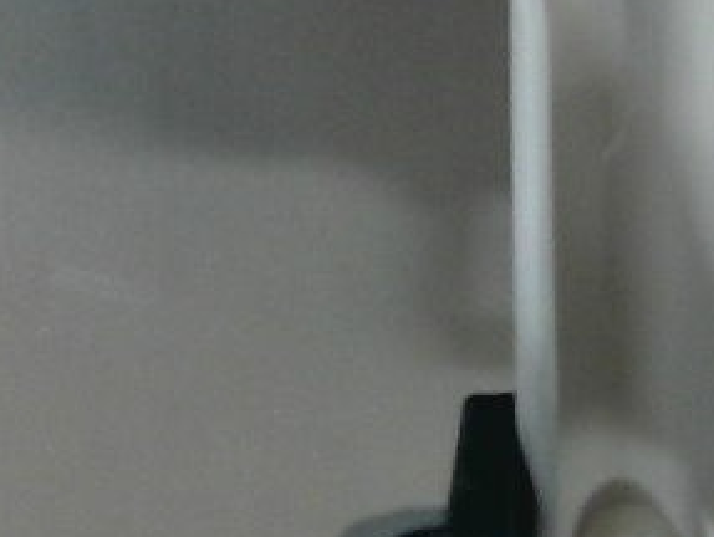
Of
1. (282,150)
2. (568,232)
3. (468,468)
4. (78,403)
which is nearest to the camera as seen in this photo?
(468,468)

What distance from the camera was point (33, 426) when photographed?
10.15 inches

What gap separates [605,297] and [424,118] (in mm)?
83

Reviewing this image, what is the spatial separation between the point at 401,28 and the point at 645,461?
4.09 inches

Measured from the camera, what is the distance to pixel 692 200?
148 mm

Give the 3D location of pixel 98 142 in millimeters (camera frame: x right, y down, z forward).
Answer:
(-50, -25, 237)

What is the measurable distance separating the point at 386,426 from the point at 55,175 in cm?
8.4

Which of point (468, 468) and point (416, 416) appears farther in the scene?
point (416, 416)

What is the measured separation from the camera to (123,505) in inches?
10.28

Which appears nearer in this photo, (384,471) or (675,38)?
(675,38)

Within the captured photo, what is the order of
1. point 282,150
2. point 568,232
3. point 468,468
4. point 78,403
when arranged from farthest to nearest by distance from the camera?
point 78,403 → point 282,150 → point 568,232 → point 468,468

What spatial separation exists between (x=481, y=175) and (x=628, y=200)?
3.05 inches

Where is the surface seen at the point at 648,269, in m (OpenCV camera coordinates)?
(0.039, 0.000, 0.152)

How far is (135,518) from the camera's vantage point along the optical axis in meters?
0.26

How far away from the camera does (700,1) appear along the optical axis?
0.475 ft

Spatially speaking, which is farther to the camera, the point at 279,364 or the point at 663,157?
the point at 279,364

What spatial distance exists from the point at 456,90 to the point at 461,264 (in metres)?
0.04

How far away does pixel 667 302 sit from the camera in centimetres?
15.1

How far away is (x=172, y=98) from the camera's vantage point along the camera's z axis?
231 mm

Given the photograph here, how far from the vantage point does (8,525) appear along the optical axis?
0.27 metres

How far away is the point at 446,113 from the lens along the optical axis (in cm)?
22.5

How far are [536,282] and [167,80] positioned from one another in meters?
0.11

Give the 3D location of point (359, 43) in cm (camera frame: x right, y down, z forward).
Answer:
(0.0, -4.3, 22.3)
